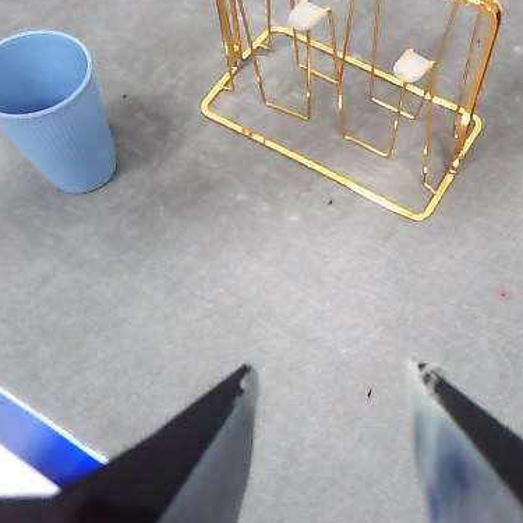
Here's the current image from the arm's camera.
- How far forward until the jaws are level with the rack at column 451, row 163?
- 41.1 centimeters
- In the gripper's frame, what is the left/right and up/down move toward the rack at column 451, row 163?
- right: 9.3 centimeters; down: 4.5 centimeters
